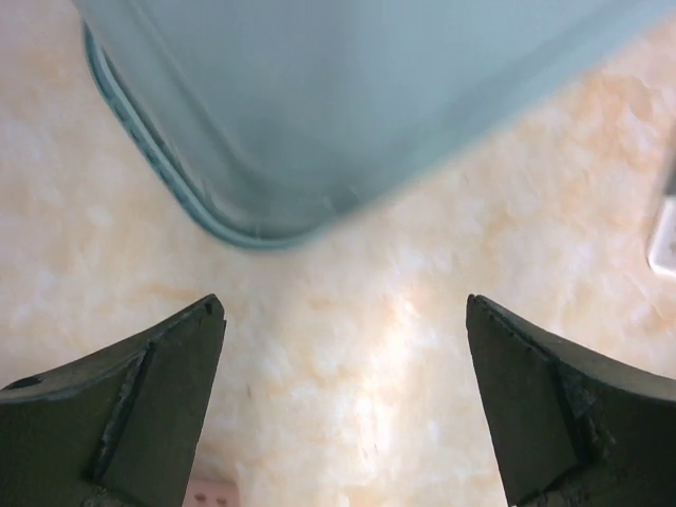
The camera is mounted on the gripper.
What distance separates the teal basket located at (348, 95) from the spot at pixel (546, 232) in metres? 0.194 m.
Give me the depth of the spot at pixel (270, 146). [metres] 0.280 m.
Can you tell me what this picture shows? A blurry grey-blue container with a rounded corner sits on a mottled beige surface, with two dark gripper fingers in front and small pieces of a pink object and a whitish object at the edges.
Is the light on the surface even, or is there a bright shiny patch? There is a bright shiny patch on the surface.
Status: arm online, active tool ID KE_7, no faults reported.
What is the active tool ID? The active tool ID is KE_7.
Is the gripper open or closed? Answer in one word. Open
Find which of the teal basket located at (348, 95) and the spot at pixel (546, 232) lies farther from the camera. The spot at pixel (546, 232).
